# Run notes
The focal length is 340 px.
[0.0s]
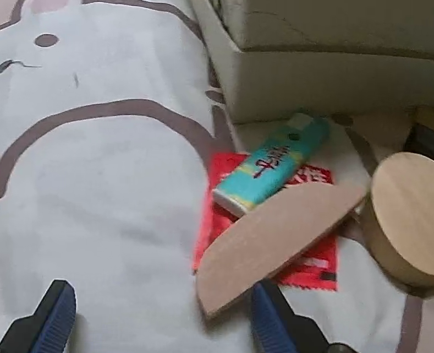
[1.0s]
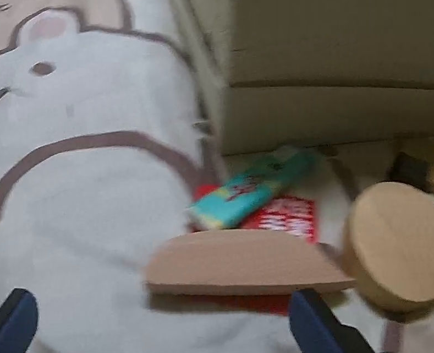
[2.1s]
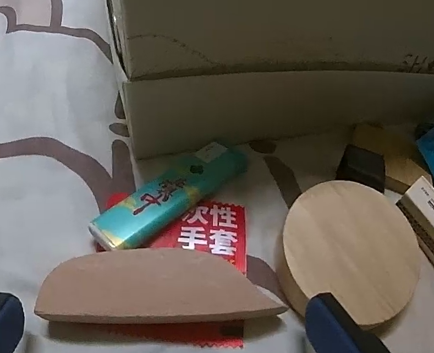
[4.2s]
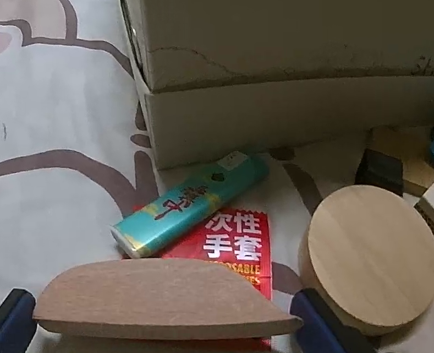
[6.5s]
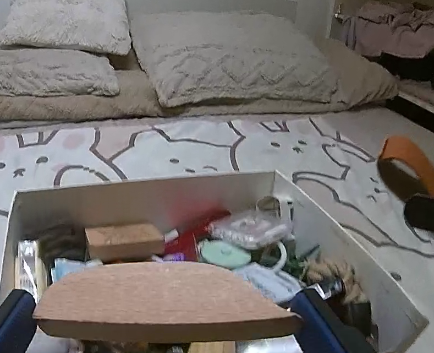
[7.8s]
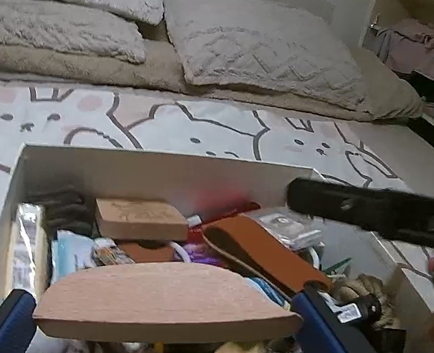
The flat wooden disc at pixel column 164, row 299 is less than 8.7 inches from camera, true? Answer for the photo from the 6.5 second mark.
Yes
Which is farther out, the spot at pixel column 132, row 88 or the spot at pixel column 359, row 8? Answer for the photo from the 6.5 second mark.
The spot at pixel column 359, row 8
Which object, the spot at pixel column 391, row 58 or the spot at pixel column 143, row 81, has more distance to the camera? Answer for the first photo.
The spot at pixel column 143, row 81
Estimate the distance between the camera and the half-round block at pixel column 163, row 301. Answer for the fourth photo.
4.0 inches
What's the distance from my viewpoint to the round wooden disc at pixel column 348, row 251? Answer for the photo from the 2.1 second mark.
5.0 inches
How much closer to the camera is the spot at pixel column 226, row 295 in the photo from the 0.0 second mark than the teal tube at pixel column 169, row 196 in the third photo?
1.0 inches
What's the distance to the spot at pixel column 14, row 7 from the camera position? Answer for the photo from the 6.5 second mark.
30.2 inches
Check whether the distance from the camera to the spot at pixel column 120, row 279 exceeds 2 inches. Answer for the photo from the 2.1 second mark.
Yes
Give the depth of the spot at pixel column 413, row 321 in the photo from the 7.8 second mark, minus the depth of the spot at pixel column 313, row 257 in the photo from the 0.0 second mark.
3.6 inches
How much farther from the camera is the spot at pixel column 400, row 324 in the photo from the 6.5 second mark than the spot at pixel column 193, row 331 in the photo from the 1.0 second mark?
4.6 inches
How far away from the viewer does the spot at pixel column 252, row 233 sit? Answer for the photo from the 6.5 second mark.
13.4 inches
